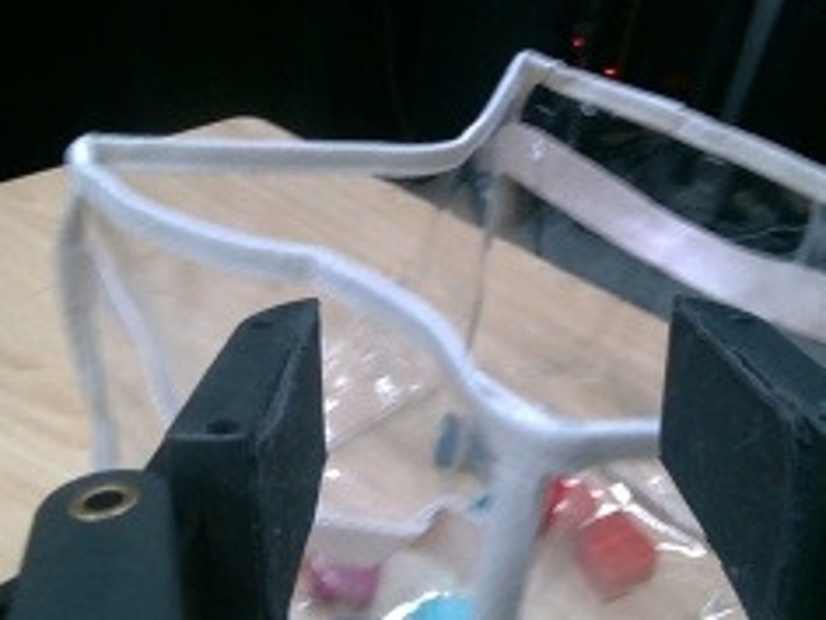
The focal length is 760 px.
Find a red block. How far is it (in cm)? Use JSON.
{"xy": [617, 551], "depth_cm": 37.5}
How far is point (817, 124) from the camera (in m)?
1.917
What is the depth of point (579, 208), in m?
0.364
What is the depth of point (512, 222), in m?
0.403
